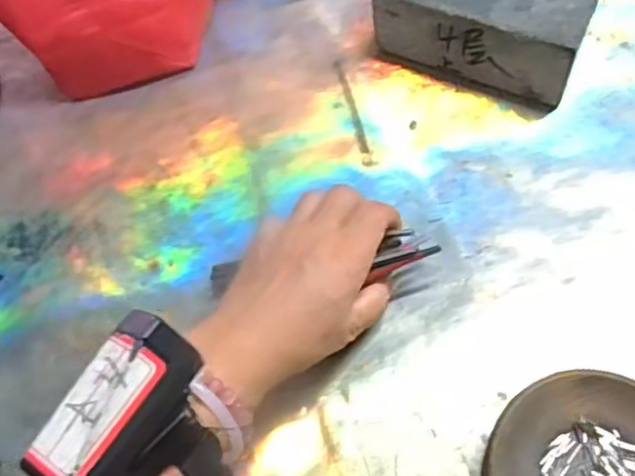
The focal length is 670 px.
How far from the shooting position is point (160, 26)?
0.520m

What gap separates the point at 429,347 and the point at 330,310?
78 millimetres

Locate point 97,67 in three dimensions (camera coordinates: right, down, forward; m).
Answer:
(-0.160, -0.125, 0.522)

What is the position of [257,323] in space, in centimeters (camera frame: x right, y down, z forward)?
(-2.9, 4.3, 34.5)

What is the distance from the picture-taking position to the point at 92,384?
267 mm

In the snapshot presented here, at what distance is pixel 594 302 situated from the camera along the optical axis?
404mm

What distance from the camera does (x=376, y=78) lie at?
509 mm

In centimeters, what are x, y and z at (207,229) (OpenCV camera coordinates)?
(-7.4, -0.5, 47.4)

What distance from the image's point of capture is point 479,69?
0.481 metres

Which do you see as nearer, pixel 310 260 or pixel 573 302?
pixel 310 260

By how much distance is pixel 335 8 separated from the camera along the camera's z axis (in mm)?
551

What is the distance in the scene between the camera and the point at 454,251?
430mm

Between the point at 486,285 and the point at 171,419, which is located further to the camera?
the point at 486,285

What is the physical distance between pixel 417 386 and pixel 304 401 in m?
0.068

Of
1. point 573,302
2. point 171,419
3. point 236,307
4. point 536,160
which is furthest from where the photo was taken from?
point 536,160

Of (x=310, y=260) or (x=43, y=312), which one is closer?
(x=310, y=260)

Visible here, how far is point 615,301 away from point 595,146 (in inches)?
4.53

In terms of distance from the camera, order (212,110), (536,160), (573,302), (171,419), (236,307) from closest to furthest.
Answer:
1. (171,419)
2. (236,307)
3. (573,302)
4. (536,160)
5. (212,110)

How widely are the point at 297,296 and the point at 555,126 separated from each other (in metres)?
0.237

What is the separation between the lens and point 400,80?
507 millimetres

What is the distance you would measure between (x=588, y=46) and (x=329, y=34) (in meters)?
0.201

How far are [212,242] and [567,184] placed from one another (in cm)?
24.4

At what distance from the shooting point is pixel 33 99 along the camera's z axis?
1.829 feet
